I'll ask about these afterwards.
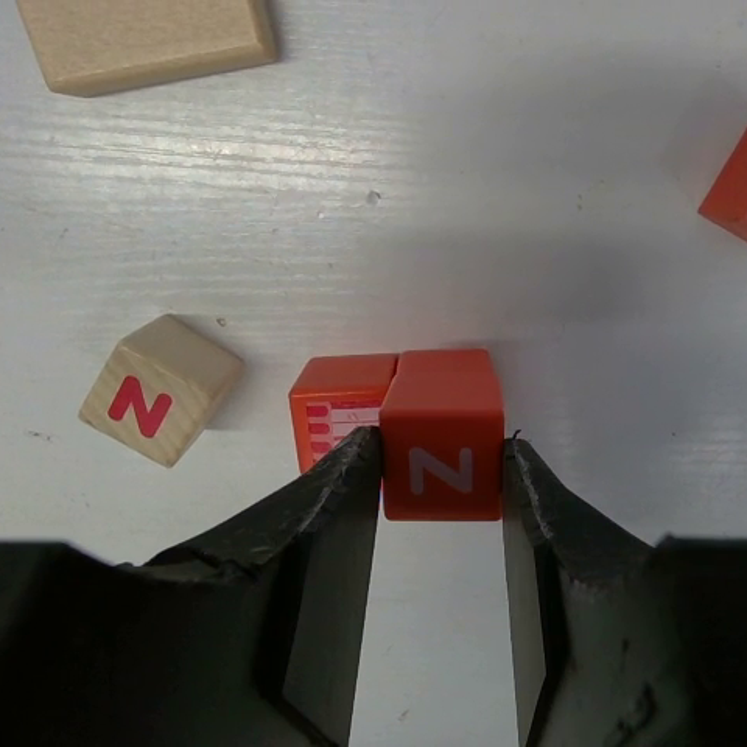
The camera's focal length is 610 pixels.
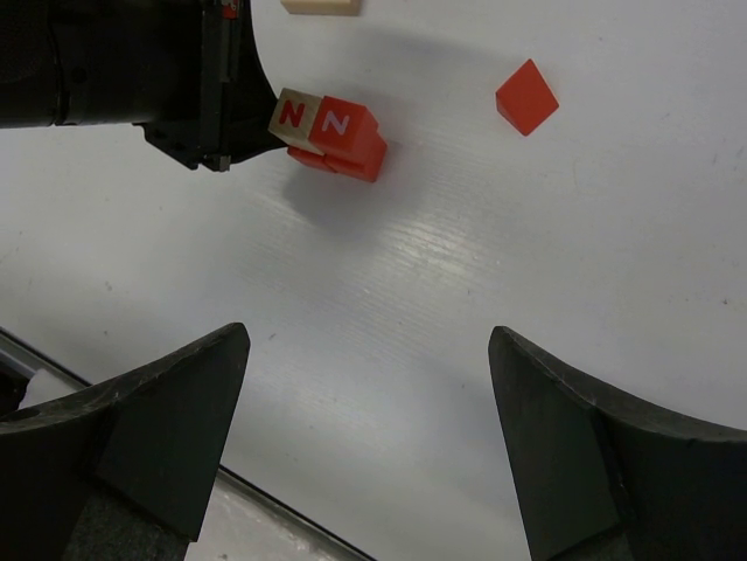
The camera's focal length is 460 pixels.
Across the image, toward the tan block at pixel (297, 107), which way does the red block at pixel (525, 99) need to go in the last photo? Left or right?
left
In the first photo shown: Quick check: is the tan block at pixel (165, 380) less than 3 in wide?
yes
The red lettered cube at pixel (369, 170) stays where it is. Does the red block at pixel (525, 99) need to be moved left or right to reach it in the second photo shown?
left
